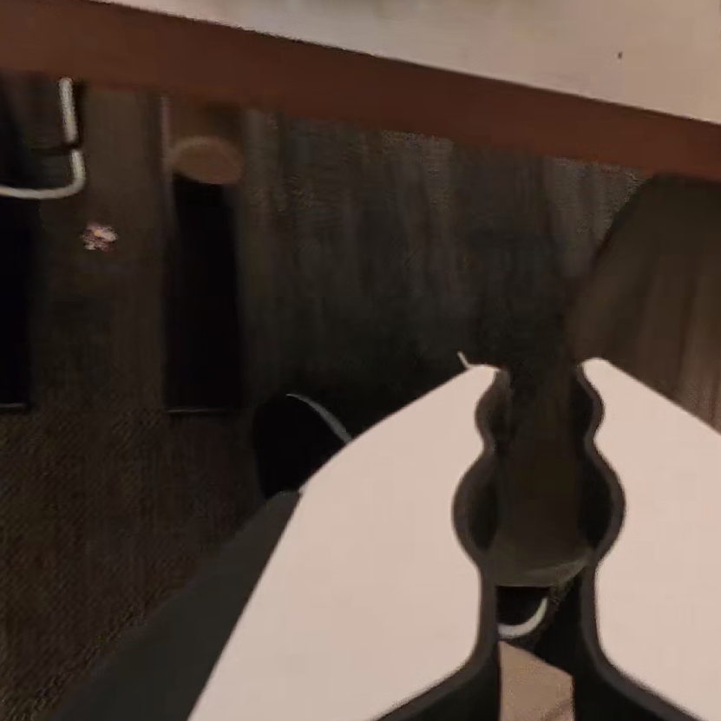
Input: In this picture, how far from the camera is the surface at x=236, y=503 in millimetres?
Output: about 839 mm
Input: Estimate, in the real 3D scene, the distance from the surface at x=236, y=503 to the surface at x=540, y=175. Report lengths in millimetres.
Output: about 661 mm
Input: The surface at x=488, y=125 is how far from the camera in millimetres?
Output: about 241 mm
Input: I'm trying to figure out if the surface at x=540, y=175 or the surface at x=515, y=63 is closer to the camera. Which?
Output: the surface at x=515, y=63
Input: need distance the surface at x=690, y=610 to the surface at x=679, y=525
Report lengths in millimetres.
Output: about 14 mm
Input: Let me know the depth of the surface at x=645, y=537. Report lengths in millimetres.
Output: about 78 mm
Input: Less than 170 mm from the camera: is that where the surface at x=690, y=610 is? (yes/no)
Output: yes
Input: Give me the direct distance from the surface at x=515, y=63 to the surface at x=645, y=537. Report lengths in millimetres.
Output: about 187 mm
